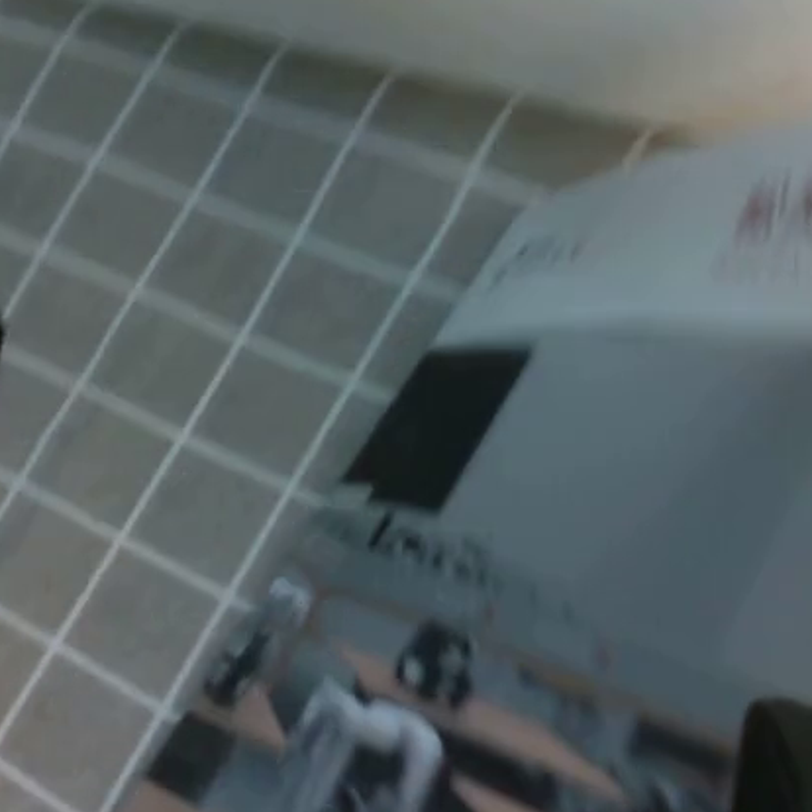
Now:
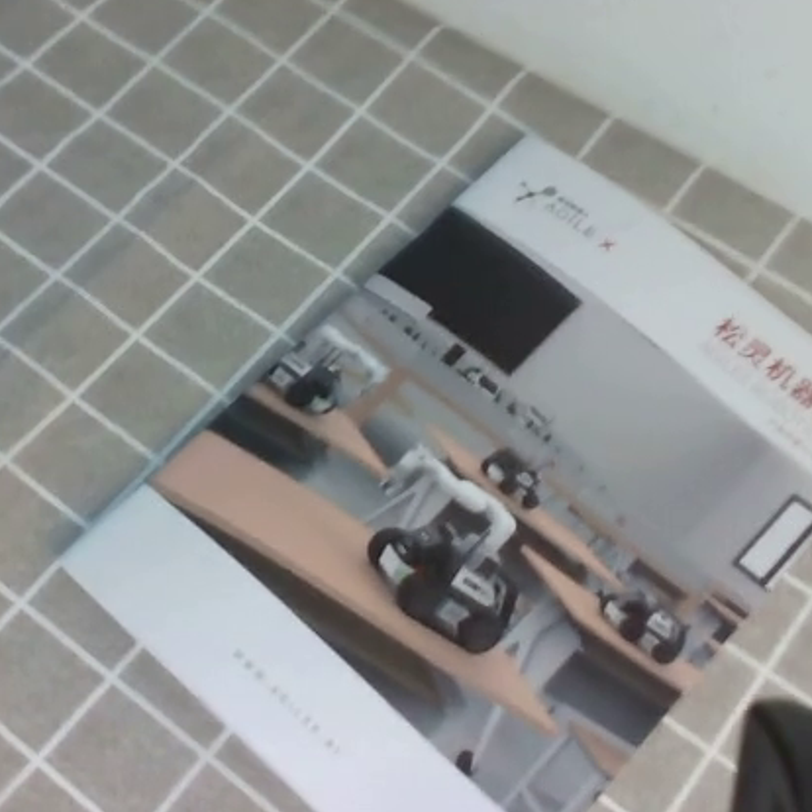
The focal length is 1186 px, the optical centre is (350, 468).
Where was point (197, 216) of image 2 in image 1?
[111, 450]
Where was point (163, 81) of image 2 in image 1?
[53, 277]
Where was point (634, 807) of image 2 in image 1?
out of view
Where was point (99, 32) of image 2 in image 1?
out of view
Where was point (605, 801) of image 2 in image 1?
out of view
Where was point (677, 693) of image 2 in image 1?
out of view
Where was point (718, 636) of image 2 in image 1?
out of view
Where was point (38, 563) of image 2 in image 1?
out of view
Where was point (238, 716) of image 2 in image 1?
out of view
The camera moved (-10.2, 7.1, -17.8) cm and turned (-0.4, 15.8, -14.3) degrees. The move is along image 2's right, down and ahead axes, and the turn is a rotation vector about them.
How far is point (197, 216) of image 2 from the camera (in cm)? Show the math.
Same point in image 1: (111, 450)
Lens distortion: small
Corrected for the turn = (111, 450) rotated by (0.4, -15.8, 14.3) degrees = (-241, 332)
Disparity in x = -241 - 197 = -438 px
Pixels from centre = -241 - 350 = -591 px
Depth = (focal length · move right - pixels from centre · move ahead) / disparity = (1186 · (-10.2) - (-591) · (-17.8)) / (-438) = (-12097.2 - 10519.8) / (-438) = -22617 / (-438) = 51.6 cm
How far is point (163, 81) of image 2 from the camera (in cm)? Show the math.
Same point in image 1: (53, 277)
Lens distortion: small
Corrected for the turn = (53, 277) rotated by (0.4, -15.8, 14.3) degrees = (-260, 128)
Disparity in x = -260 - 163 = -423 px
Pixels from centre = -260 - 350 = -610 px
Depth = (focal length · move right - pixels from centre · move ahead) / disparity = (1186 · (-10.2) - (-610) · (-17.8)) / (-423) = (-12097.2 - 10858) / (-423) = -22955.2 / (-423) = 54.3 cm
